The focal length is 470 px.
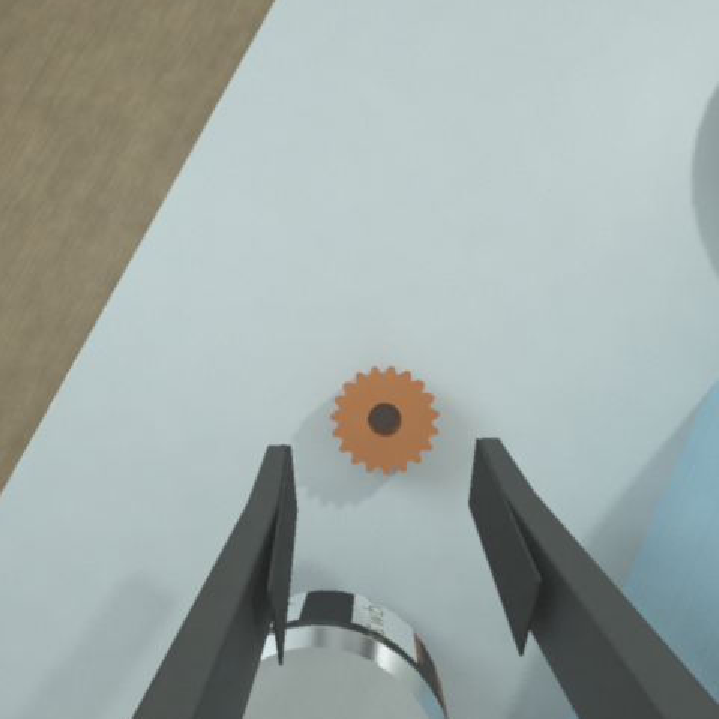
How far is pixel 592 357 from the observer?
18.1 centimetres

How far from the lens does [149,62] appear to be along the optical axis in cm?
92.3

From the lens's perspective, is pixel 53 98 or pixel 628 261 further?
pixel 53 98

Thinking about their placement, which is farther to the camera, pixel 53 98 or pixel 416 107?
pixel 53 98

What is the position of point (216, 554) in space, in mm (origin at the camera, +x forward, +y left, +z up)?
(183, 57, -77)

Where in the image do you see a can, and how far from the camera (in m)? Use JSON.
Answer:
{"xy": [344, 698], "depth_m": 0.145}

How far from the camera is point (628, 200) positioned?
0.18 meters

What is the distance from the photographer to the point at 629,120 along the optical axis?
18.4cm

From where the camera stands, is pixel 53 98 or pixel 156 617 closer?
pixel 156 617

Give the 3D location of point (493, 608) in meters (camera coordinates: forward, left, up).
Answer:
(0.179, -0.050, -0.094)

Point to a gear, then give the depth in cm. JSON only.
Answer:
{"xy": [385, 445], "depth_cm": 16.4}

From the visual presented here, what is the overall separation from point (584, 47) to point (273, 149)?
12.9cm

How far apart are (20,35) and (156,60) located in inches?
11.74

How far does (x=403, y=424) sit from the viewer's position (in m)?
0.16

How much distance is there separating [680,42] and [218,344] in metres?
0.22

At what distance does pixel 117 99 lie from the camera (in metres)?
0.92

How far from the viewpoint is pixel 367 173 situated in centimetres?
18.8

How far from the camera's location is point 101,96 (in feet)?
3.03

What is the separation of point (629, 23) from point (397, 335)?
15.3cm
